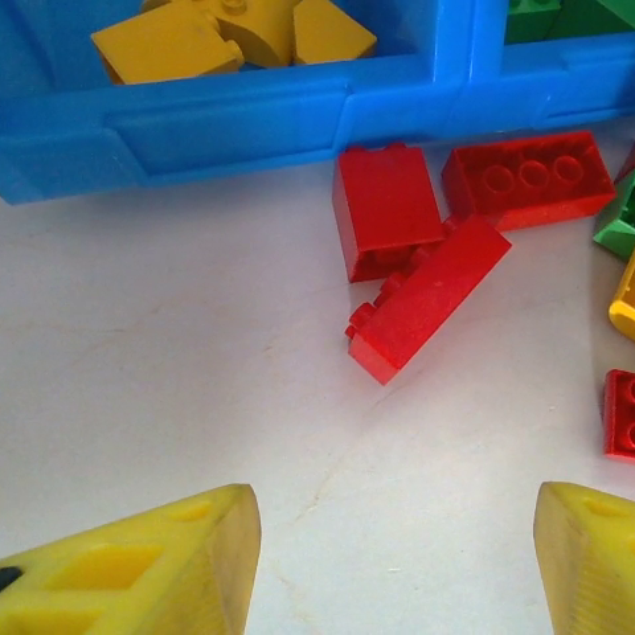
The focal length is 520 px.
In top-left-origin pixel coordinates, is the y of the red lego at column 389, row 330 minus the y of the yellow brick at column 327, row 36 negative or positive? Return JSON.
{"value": "positive"}
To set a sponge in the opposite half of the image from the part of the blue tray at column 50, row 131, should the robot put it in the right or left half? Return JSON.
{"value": "right"}
